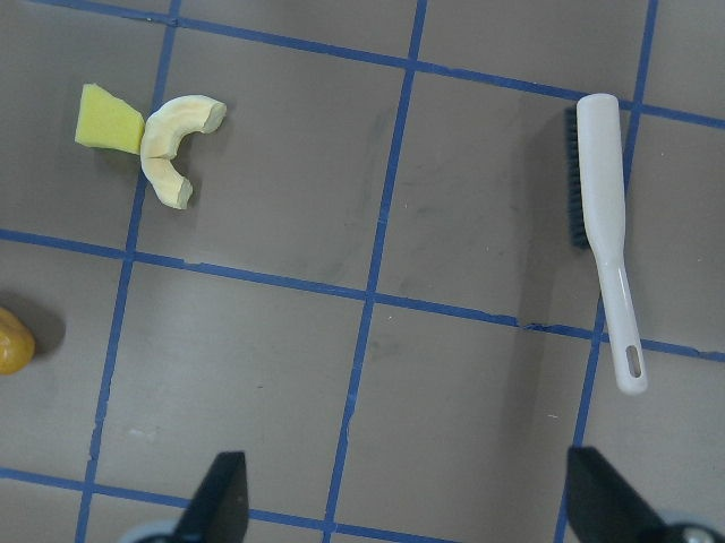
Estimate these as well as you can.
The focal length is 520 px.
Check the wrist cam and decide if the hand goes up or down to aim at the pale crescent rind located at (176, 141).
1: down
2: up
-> 2
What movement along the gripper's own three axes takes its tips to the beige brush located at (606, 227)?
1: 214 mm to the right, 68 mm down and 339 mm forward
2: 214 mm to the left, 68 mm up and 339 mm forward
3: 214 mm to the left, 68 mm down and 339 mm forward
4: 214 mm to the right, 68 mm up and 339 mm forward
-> 4
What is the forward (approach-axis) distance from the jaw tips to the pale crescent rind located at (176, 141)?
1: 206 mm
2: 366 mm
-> 2
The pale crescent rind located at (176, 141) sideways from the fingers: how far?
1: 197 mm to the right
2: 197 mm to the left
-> 2
